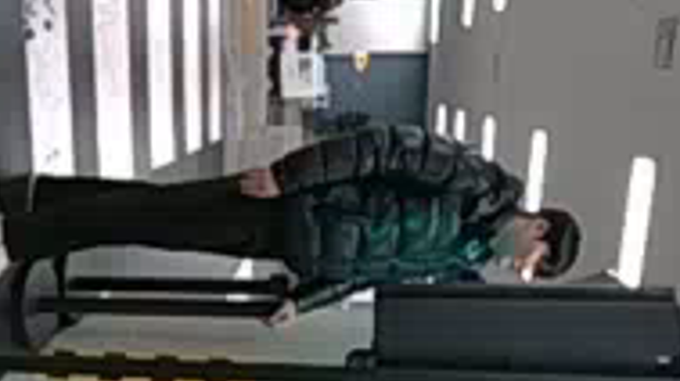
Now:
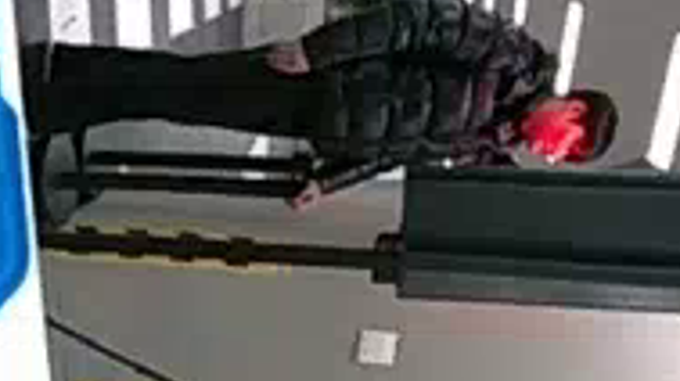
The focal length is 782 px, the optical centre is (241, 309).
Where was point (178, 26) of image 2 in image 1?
[159, 159]
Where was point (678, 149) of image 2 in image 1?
[644, 269]
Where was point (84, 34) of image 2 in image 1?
[67, 166]
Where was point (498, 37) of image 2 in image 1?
[459, 162]
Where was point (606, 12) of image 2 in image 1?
[570, 140]
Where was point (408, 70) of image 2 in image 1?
[375, 193]
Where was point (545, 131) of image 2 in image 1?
[511, 248]
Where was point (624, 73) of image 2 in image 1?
[588, 195]
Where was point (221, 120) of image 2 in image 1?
[195, 243]
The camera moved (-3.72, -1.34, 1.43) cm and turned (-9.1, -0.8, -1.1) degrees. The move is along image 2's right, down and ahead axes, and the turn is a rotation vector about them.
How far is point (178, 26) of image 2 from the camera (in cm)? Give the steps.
In image 1: (159, 159)
Lens distortion: small
Without the rotation = (159, 159) rotated by (9.1, 0.8, 1.1) degrees = (171, 24)
Parallax in x = 171 - 178 = -7 px, too small to triangulate
Depth: about 426.6 cm
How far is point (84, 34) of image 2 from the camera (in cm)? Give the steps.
In image 1: (67, 166)
Lens distortion: small
Without the rotation = (67, 166) rotated by (9.1, 0.8, 1.1) degrees = (75, 30)
Parallax in x = 75 - 84 = -9 px, too small to triangulate
Depth: about 293.8 cm
